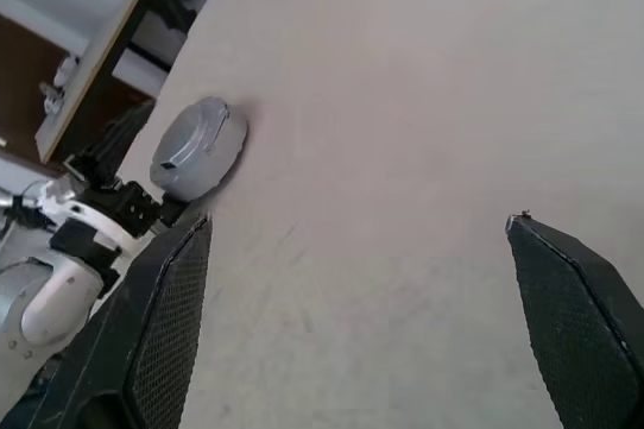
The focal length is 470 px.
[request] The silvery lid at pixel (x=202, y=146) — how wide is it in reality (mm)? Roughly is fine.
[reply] 84mm
